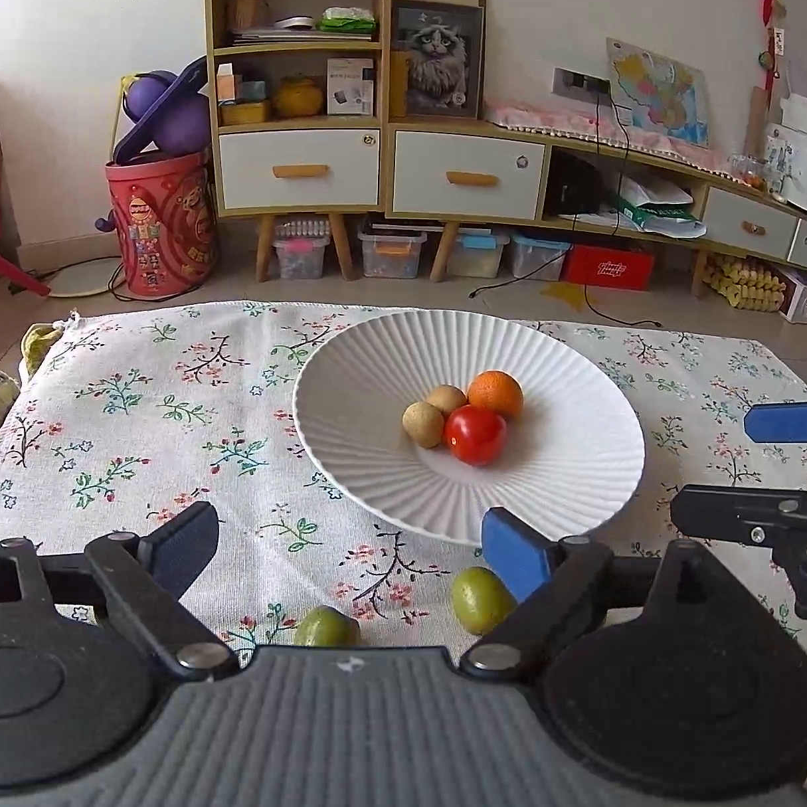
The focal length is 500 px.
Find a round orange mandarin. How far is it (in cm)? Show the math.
Location: (495, 394)
Endpoints: (470, 382), (524, 403)
Size in the image = √((524 − 470)² + (403 − 382)²) = 58 px
Physical size ≈ 3.6 cm
Depth = focal length × physical size / size in the image = 500 × 3.6 / 58 = 31.0 cm
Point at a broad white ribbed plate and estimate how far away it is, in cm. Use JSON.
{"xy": [366, 369], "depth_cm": 31.8}
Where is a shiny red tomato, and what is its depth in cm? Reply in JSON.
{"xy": [475, 434], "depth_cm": 27.2}
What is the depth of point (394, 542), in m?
0.243
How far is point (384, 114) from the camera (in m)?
0.942
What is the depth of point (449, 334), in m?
0.348
